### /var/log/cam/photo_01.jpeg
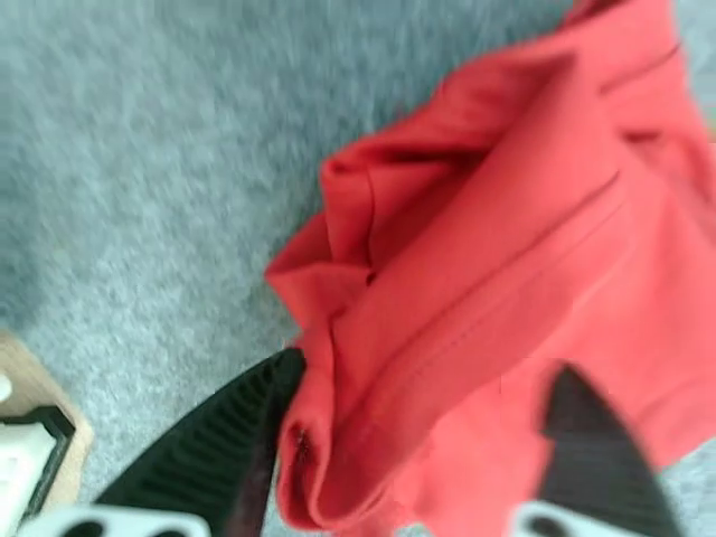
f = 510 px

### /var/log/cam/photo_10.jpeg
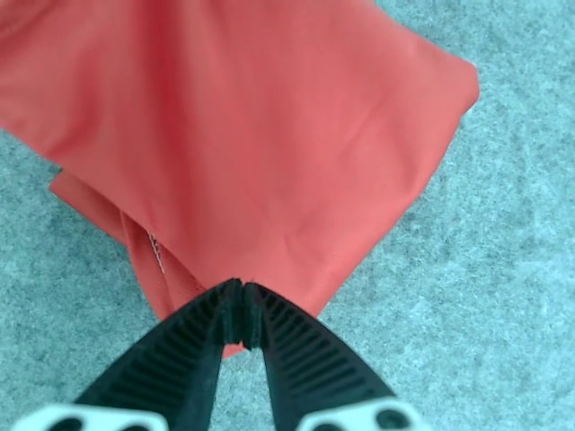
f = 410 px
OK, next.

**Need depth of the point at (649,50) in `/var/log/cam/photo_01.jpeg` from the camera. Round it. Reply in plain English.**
The camera's distance to the point at (649,50) in `/var/log/cam/photo_01.jpeg` comes out to 16cm.

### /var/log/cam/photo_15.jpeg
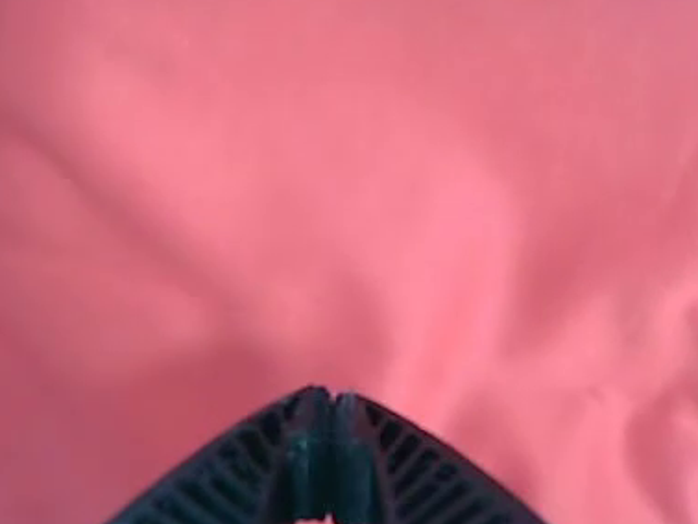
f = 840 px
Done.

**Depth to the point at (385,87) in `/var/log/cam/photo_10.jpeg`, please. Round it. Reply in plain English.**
The point at (385,87) in `/var/log/cam/photo_10.jpeg` is at a depth of 18cm.

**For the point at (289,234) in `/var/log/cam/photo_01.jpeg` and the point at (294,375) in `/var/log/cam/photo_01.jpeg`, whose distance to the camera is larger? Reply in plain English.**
Comparing the point at (289,234) in `/var/log/cam/photo_01.jpeg` with the point at (294,375) in `/var/log/cam/photo_01.jpeg`, the object at greater depth is the point at (289,234) in `/var/log/cam/photo_01.jpeg`.

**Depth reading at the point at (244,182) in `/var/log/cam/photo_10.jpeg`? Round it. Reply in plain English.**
From the lens, the point at (244,182) in `/var/log/cam/photo_10.jpeg` is about 18cm away.

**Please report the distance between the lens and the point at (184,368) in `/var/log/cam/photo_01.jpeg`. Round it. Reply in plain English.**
The camera's distance to the point at (184,368) in `/var/log/cam/photo_01.jpeg` comes out to 21cm.

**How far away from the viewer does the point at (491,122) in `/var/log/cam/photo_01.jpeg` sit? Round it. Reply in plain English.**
The point at (491,122) in `/var/log/cam/photo_01.jpeg` sits 17cm from the camera.

